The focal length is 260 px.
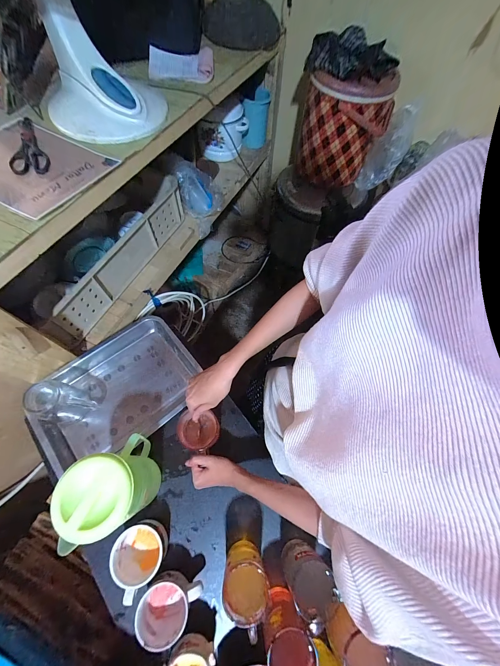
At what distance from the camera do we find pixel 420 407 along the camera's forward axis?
0.695 ft

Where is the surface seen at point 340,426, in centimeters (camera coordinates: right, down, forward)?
(10.1, 10.4, 28.7)

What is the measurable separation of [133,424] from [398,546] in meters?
0.547

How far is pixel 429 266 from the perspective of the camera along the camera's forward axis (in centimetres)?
21.5

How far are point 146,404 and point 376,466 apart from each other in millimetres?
523

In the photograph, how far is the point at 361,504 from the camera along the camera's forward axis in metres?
0.244

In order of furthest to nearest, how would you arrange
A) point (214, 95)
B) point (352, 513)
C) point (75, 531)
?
point (214, 95) > point (75, 531) > point (352, 513)

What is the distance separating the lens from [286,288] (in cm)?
162.5

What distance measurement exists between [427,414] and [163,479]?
53.7 cm

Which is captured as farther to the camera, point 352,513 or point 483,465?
point 352,513

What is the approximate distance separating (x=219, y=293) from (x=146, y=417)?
91.6 centimetres

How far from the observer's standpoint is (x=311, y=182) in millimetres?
1059

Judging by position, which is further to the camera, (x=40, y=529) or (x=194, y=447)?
(x=40, y=529)

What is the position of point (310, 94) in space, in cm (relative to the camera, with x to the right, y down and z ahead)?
(21.8, -86.2, 92.7)

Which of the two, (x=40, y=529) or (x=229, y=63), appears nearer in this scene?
(x=40, y=529)

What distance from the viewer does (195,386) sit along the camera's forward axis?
1.444ft

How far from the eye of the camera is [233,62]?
812mm

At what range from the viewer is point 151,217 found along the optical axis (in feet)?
2.561

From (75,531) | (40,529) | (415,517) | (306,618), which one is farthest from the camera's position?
(40,529)

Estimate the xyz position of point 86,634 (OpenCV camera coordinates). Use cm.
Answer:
(-33.1, 61.0, 52.0)

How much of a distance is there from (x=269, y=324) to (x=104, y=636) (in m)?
0.723

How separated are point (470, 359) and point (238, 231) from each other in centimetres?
159.4

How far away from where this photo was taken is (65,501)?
1.181ft
